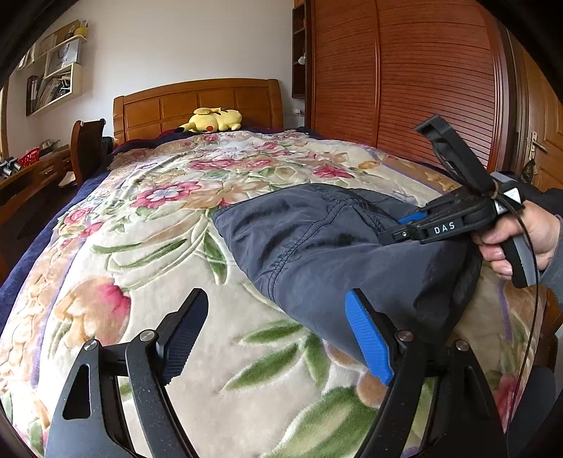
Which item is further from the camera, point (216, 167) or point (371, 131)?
point (371, 131)

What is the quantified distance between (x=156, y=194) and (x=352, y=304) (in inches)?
23.70

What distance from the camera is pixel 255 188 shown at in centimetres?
54.4

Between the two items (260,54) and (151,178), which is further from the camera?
(260,54)

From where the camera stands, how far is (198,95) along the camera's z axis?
136.9cm

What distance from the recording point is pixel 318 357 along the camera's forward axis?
18.3cm

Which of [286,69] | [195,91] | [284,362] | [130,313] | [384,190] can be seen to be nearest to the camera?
[284,362]

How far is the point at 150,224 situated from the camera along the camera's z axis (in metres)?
0.391

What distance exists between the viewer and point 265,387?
0.514 ft

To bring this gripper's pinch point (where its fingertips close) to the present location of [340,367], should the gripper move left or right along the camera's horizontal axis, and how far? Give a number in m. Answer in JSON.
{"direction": "right", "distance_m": 0.059}

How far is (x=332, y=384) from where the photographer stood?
15.7 cm

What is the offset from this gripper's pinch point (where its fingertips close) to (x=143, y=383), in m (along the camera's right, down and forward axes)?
(-0.041, 0.010, -0.085)

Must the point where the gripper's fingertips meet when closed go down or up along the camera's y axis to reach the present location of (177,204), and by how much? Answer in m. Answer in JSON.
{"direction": "up", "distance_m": 0.112}

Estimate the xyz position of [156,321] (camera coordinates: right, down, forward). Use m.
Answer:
(-0.138, 0.096, 0.207)

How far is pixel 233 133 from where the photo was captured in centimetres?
135.4

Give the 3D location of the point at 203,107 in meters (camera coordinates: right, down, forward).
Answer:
(-0.577, -1.016, 1.422)

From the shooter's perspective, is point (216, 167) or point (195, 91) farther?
point (195, 91)

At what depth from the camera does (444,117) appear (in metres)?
0.603

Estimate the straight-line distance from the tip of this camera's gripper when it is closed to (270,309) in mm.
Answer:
114

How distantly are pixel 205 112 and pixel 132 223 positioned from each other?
1.271 metres

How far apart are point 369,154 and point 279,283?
2.483ft

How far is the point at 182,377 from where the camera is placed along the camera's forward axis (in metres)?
0.157

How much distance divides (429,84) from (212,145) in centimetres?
122.6

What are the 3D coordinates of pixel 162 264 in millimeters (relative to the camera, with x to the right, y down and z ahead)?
(-172, 41, 292)

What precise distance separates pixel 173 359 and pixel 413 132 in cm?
112.4

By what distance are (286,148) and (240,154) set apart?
23.5cm

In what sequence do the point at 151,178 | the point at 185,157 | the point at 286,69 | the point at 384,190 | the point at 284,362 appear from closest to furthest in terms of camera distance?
the point at 284,362 → the point at 384,190 → the point at 151,178 → the point at 185,157 → the point at 286,69
